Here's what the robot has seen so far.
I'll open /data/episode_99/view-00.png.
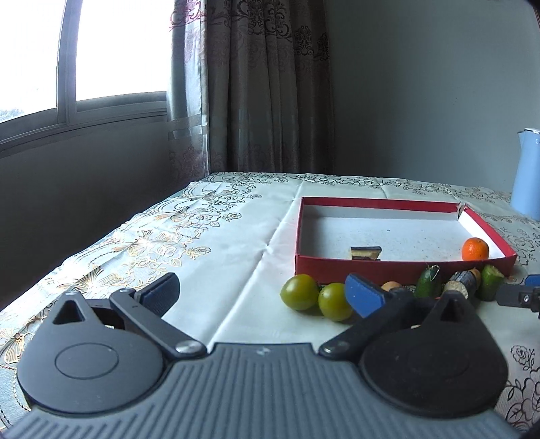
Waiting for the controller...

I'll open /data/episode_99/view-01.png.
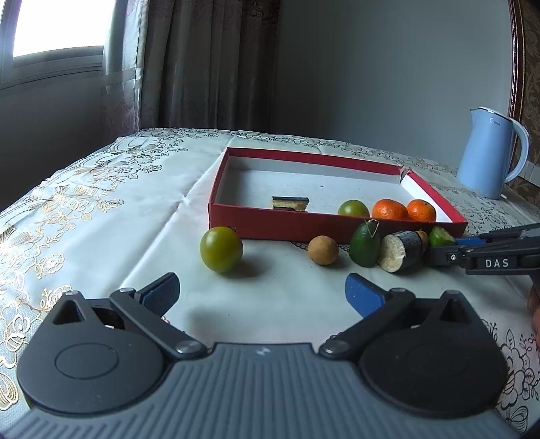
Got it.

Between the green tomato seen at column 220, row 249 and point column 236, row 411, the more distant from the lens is the green tomato seen at column 220, row 249.
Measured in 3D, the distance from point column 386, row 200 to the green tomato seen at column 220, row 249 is 7.7in.
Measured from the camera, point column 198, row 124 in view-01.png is 34.0in away.
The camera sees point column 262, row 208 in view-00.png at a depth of 18.6in.
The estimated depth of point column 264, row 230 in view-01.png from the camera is 8.9in.
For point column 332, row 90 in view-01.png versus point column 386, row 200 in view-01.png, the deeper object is point column 332, row 90 in view-01.png.
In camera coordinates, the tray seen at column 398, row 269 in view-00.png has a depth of 8.9in.
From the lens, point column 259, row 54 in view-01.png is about 43.1in away.
